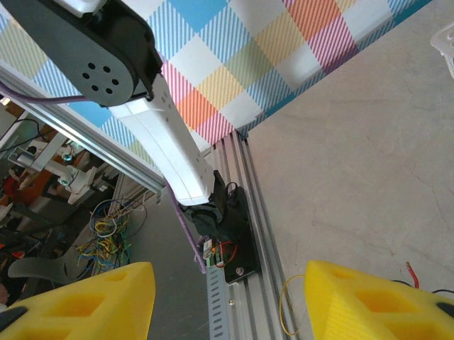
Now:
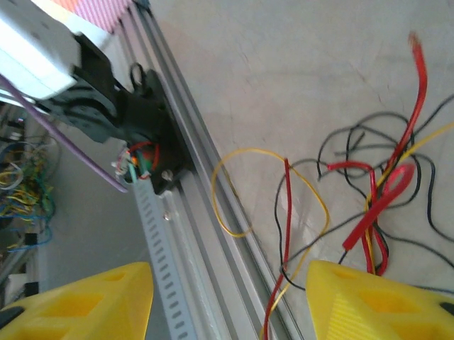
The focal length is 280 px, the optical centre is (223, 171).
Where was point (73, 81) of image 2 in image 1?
[207, 201]
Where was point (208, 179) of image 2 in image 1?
[269, 283]
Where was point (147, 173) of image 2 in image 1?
[222, 264]
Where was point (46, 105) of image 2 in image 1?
[184, 208]
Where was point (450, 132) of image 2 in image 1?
hidden
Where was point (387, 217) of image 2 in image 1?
out of view
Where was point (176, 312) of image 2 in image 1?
out of view
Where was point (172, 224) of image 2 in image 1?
[234, 309]
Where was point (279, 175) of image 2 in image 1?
hidden
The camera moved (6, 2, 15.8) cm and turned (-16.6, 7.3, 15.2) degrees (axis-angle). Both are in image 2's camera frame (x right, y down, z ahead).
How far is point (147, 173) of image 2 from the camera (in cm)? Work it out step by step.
In image 1: (222, 264)
Lens distortion: small
Corrected for the turn = (222, 264) rotated by (16.6, -7.3, -15.2) degrees = (200, 182)
Parallax in x = 200 - 147 = 53 px
Pixels from centre = 200 - 223 = -23 px
Depth = (focal length · move right - pixels from centre · move ahead) / parallax = (280 · 6 - (-23) · 15.8) / 53 = (1680 - (-363.4)) / 53 = 2043.4 / 53 = 38.6 cm
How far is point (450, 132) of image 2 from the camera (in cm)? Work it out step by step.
In image 1: hidden, so can't triangulate
Depth ≈ 17.7 cm
